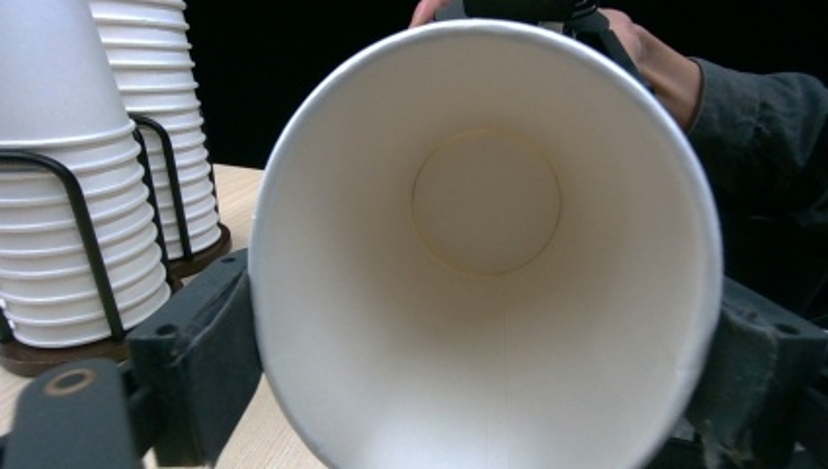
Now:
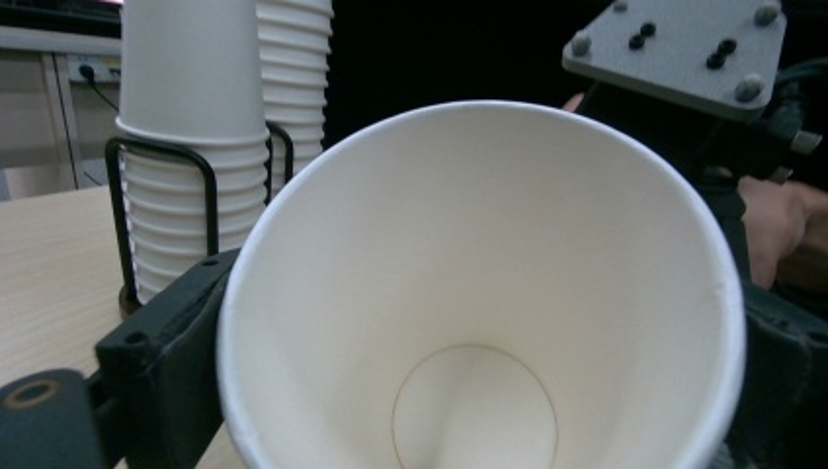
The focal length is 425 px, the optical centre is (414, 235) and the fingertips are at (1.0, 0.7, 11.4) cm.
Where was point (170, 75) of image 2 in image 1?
out of view
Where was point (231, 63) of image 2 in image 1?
[67, 54]
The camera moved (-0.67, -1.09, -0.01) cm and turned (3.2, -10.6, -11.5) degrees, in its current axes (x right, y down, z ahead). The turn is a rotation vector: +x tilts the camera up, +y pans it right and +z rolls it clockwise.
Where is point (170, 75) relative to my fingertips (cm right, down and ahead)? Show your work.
Match in image 1: out of view, so can't triangulate
Depth by eye ≈ 23.1 cm
Right of the camera ≈ -13.4 cm
Down from the camera ≈ -8.8 cm
From the fingertips = (right, down, depth) - fingertips = (-13.4, -8.8, 23.1) - (1.0, 0.7, 11.4) = (-14.4, -9.5, 11.7) cm
Between the fingers? no
